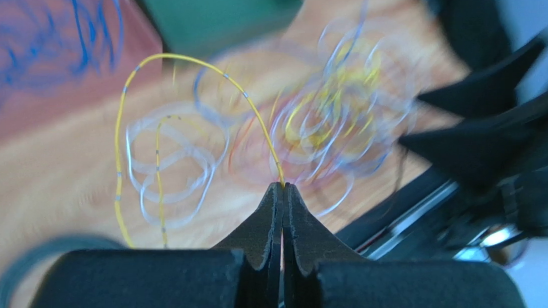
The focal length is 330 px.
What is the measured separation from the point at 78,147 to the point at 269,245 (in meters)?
0.335

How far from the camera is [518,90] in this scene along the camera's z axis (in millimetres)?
282

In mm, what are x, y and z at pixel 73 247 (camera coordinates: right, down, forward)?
(-191, 90, 315)

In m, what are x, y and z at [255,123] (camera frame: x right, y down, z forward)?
(-0.023, -0.038, 0.413)

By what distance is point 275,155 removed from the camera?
1.348ft

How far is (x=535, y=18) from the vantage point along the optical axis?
561mm

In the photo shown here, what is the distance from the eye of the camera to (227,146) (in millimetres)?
394

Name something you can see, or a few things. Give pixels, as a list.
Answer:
- yellow cable (178, 56)

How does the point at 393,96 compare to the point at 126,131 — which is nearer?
the point at 126,131

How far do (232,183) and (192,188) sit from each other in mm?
46

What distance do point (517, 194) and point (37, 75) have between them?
1.816 feet

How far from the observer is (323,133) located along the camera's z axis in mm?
440

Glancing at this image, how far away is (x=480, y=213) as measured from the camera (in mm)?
444

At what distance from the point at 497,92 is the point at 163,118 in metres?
0.346

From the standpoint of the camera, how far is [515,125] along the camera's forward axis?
207 mm

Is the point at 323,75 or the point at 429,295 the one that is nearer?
the point at 429,295

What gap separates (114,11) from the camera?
37.2 cm

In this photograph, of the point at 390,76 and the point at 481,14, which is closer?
the point at 390,76
